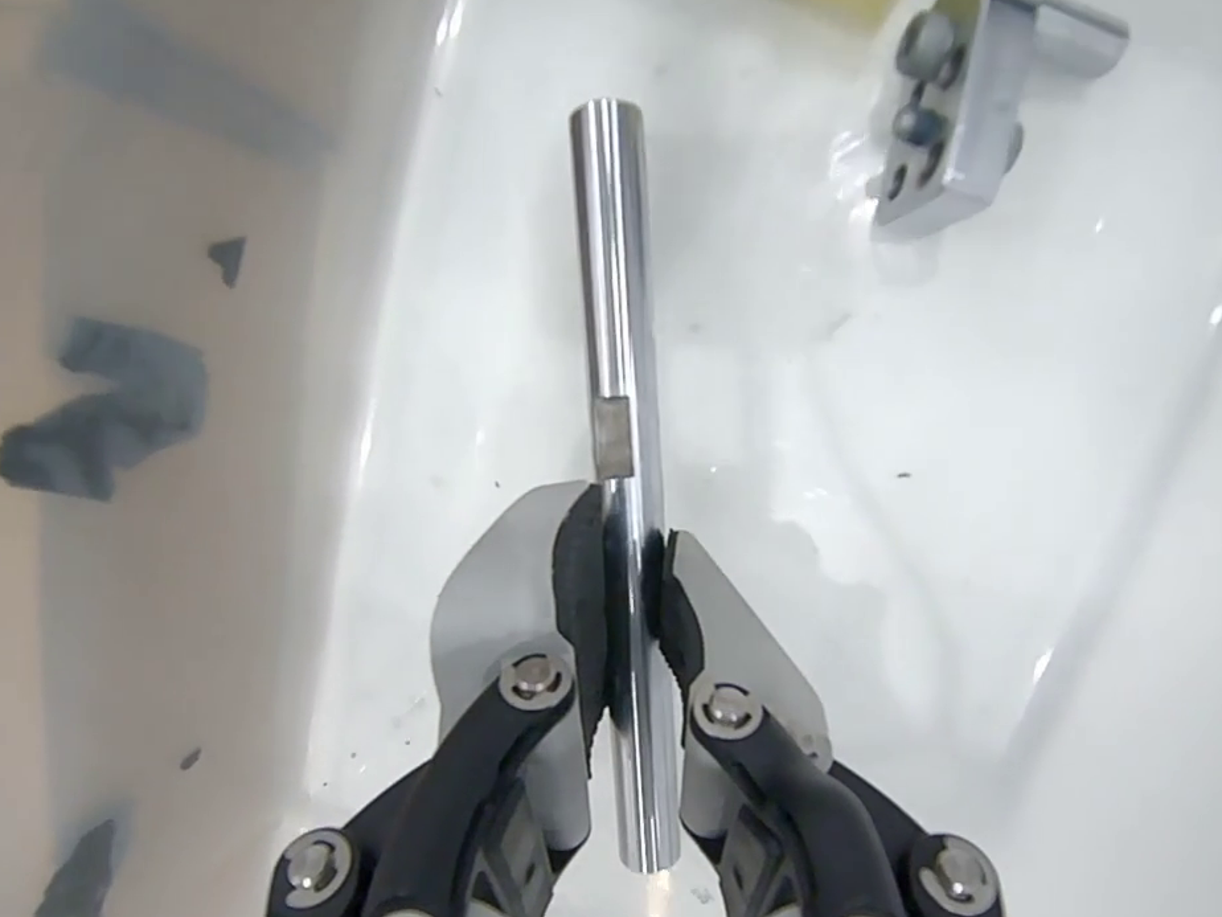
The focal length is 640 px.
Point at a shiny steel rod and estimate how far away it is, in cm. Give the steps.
Position in the image: (614, 271)
Opposite edges: (604, 98), (653, 872)
Size in the image = sqrt((653 - 604)^2 + (872 - 98)^2) = 776 px
True size: about 14.8 cm
Depth = focal length * true size / size in the image = 640 * 14.8 / 776 = 12.2 cm
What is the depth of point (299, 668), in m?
0.165
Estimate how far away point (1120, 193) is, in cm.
11.7
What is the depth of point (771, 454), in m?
0.139
